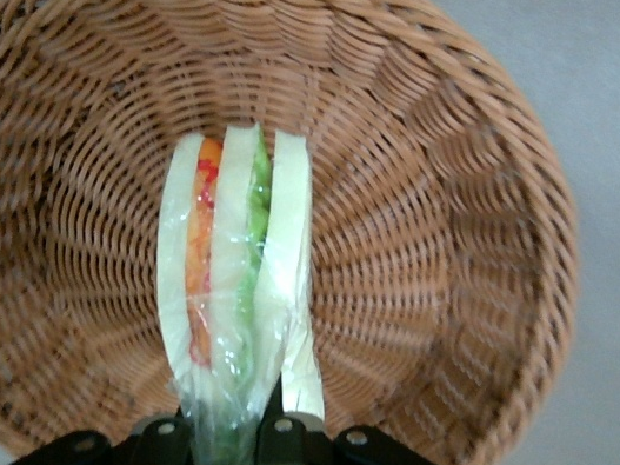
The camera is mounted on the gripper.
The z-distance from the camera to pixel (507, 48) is 20 centimetres.
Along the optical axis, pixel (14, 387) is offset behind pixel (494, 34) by 3 centimetres.
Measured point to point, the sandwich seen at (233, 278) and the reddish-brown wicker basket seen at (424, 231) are 11 centimetres apart.
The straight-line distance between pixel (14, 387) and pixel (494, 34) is 29 centimetres.
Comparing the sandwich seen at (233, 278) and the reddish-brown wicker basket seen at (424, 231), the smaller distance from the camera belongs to the sandwich.
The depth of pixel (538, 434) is 28 centimetres.
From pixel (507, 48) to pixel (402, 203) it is 8 centimetres.
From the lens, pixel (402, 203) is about 22 centimetres away.
